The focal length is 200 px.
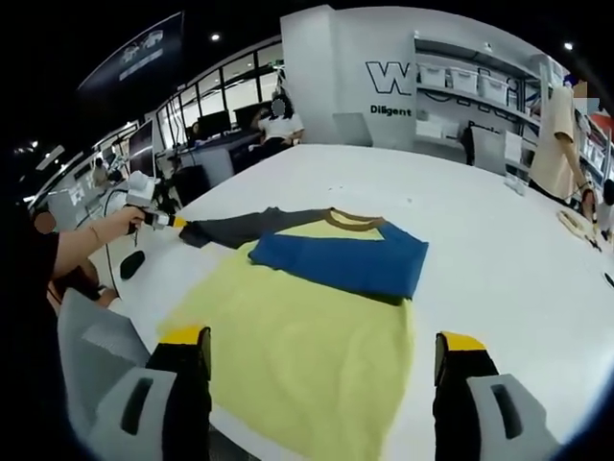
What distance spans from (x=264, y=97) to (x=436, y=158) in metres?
3.416

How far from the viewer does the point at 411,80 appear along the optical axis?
169.1 cm

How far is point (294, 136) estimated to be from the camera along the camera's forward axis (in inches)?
81.83

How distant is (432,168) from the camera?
2.312 feet

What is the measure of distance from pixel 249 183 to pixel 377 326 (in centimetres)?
64.3

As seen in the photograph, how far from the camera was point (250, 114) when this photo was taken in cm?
300.4

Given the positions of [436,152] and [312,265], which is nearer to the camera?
[312,265]

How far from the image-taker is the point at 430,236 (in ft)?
1.228

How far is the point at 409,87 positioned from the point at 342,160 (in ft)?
6.811

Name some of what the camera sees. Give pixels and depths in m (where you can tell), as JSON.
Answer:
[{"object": "white table", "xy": [499, 240]}, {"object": "standing person", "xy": [561, 134]}, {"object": "yellow shirt", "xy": [307, 331], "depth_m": 0.245}, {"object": "grey chair", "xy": [91, 351]}]

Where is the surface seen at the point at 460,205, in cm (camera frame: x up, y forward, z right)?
(10.1, 46.8, 40.9)

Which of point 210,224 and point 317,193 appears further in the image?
point 317,193

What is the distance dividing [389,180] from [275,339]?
1.889 feet

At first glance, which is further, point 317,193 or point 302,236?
point 317,193

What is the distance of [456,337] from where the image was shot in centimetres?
8.1

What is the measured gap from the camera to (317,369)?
0.666 ft

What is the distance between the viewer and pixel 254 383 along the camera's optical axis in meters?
0.189

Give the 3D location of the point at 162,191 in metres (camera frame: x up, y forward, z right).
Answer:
(0.219, 0.695, -0.700)
